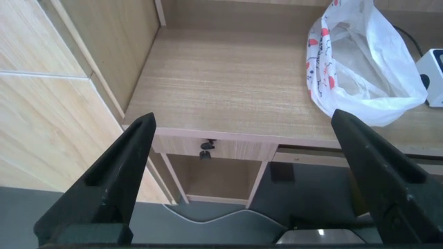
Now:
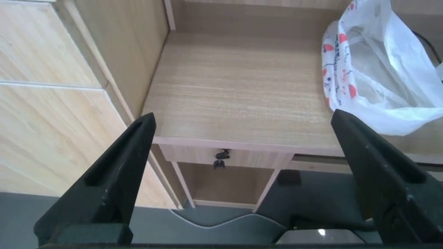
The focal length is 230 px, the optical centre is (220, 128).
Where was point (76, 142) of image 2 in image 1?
[67, 132]
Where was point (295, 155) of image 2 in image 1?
[279, 145]
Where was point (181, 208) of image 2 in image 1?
[174, 203]
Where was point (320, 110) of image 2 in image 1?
[303, 102]
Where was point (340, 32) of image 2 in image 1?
[323, 26]
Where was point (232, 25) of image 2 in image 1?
[222, 21]
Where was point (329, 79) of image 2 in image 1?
[311, 71]
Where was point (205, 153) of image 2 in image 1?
[191, 143]
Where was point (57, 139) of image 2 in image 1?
[48, 130]
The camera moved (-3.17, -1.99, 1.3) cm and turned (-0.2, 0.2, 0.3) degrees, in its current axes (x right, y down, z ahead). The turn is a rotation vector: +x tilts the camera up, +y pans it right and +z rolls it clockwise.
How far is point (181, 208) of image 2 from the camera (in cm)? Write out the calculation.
Same point in image 1: (174, 203)
Lens distortion: small
Corrected for the turn = (174, 203) rotated by (0.2, -0.2, -0.3) degrees = (174, 202)
Disparity in x = 174 - 181 = -7 px, too small to triangulate
Estimated depth ~ 97.7 cm
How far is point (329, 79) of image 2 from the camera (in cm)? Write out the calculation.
Same point in image 1: (311, 71)
Lens distortion: small
Corrected for the turn = (311, 71) rotated by (0.2, -0.2, -0.3) degrees = (310, 70)
Disparity in x = 310 - 329 = -19 px
Pixels from centre = 310 - 220 = 90 px
Depth = (focal length * move right - pixels from centre * move ahead) / disparity = (230 * (-3.17) - 90 * 1.3) / (-19) = (-729.1 - 117) / (-19) = -846.1 / (-19) = 44.5 cm
